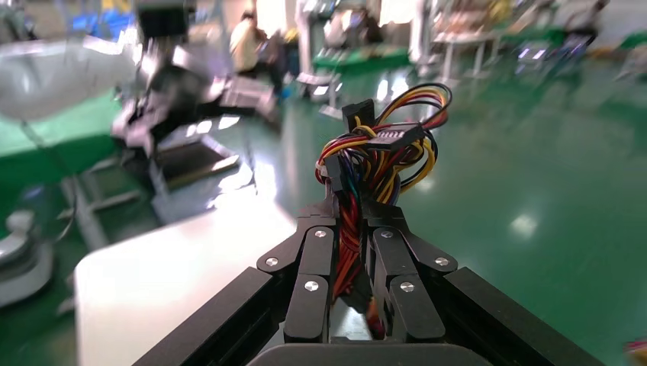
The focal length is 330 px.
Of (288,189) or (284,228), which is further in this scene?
(288,189)

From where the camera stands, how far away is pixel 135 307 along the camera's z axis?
0.749 m

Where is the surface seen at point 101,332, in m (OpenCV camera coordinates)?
(-0.474, 0.309, 0.698)

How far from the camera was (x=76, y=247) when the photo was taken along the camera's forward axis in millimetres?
1934

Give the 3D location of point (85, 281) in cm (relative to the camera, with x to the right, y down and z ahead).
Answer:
(-60.6, 24.1, 83.2)

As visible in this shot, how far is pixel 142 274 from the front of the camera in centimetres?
84.3

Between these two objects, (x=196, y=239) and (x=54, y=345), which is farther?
(x=54, y=345)

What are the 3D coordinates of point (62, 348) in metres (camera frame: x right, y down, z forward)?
(-1.095, 0.674, 1.374)

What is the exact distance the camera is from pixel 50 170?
1251mm

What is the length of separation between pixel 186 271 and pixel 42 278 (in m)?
1.328

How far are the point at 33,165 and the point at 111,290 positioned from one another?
0.766 metres

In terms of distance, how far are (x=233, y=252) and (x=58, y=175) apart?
2.953ft

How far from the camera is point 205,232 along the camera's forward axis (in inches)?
38.28

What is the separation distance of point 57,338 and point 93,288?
0.933m

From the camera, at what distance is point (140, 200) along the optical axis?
2.353 m

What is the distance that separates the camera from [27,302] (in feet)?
5.240

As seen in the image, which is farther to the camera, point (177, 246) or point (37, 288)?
point (37, 288)

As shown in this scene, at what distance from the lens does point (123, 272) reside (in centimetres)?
85.2

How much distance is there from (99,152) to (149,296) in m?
0.830

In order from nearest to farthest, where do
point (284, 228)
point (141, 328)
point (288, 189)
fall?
point (141, 328) → point (284, 228) → point (288, 189)

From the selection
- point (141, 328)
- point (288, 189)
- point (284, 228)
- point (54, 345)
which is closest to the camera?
point (141, 328)

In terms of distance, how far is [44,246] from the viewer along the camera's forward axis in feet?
5.756

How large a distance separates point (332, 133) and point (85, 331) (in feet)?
9.192
